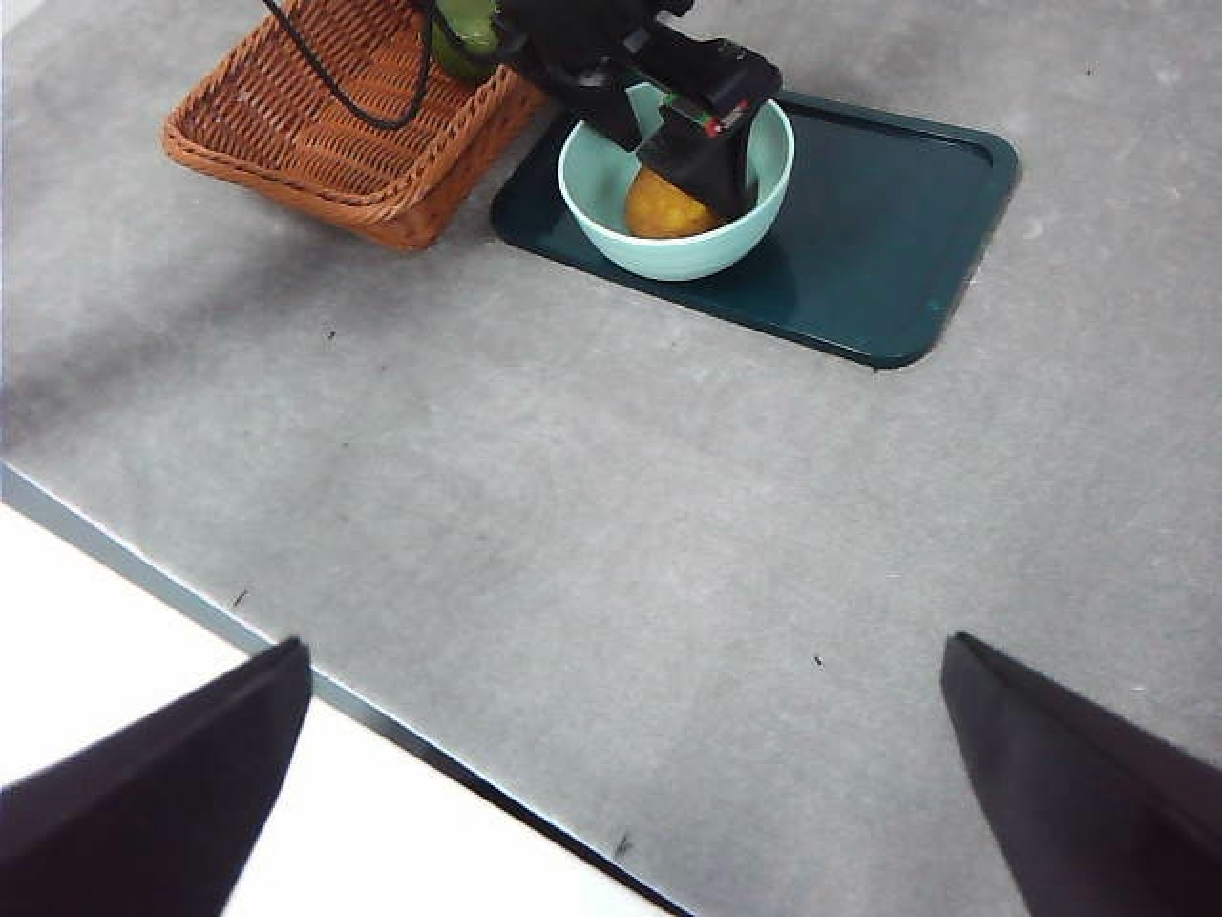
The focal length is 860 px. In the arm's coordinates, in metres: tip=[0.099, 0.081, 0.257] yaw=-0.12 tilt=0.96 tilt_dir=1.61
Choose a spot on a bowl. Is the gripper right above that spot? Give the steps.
Bowl: at (764, 172)
Where the gripper would land: (761, 877)
Offset right in the image ≈ 0.031 m
Offset up in the image ≈ 0.322 m
Image right, in the arm's axes = (cos(yaw), sin(yaw)) = (cos(-0.12), sin(-0.12)) = (0.993, -0.120)
Image up, in the arm's axes = (-sin(yaw), cos(yaw)) = (0.120, 0.993)
Move = offset right × image right + offset up × image up = 0.031 × (0.993, -0.120) + 0.322 × (0.120, 0.993) = (0.069, 0.316) m
New position = tip + move = (0.099, 0.081) + (0.069, 0.316) = (0.168, 0.397) m
Distance to move = √(0.069² + 0.316²) = 0.323 m
Lined up (within 0.02 m)? 0.323 ≥ 0.02, so no
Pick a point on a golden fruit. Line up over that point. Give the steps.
Golden fruit: at (659, 209)
Where the gripper would land: (761, 877)
Offset right in the image ≈ -0.023 m
Offset up in the image ≈ 0.298 m
Image right, in the arm's axes = (cos(yaw), sin(yaw)) = (cos(-0.12), sin(-0.12)) = (0.993, -0.120)
Image up, in the arm's axes = (-sin(yaw), cos(yaw)) = (0.120, 0.993)
Move = offset right × image right + offset up × image up = -0.023 × (0.993, -0.120) + 0.298 × (0.120, 0.993) = (0.013, 0.299) m
New position = tip + move = (0.099, 0.081) + (0.013, 0.299) = (0.112, 0.380) m
Distance to move = √(0.013² + 0.299²) = 0.299 m
Lined up before the move (within 0.02 m)? 0.299 ≥ 0.02, so no
